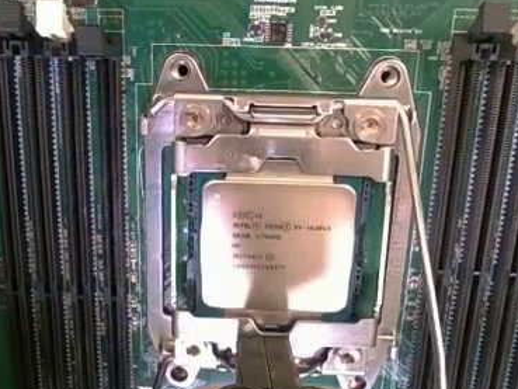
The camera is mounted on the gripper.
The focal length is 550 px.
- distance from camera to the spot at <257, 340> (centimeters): 14.6
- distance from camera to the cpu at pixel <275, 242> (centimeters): 15.5
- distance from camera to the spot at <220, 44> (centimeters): 14.8
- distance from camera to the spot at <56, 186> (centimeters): 15.8
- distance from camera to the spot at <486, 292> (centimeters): 16.4
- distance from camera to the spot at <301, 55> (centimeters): 14.9
